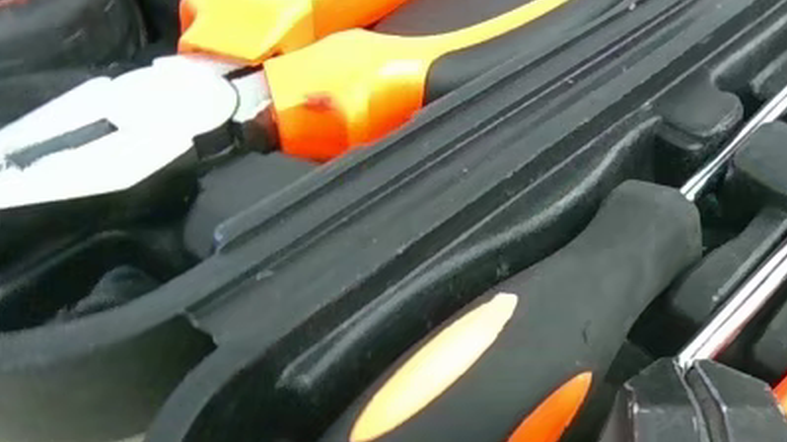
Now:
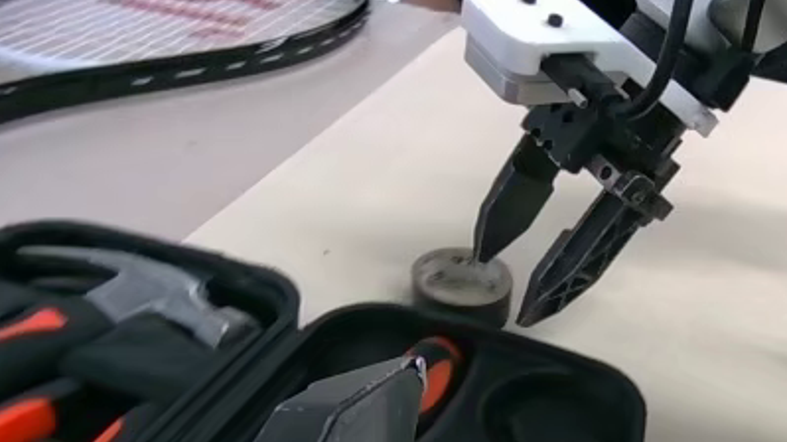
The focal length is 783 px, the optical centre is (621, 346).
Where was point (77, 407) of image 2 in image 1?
out of view
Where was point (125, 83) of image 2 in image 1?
out of view
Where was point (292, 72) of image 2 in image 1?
out of view
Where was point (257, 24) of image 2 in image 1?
out of view
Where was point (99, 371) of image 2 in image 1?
out of view
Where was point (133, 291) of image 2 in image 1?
out of view
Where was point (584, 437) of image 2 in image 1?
out of view
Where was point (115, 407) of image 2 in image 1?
out of view
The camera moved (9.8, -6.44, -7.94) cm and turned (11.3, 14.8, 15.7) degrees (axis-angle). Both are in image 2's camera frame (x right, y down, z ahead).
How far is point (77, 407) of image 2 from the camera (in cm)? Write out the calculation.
In image 1: out of view, so can't triangulate
Estimated depth ≈ 27.0 cm
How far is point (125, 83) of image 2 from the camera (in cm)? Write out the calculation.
In image 1: out of view, so can't triangulate
Estimated depth ≈ 49.9 cm
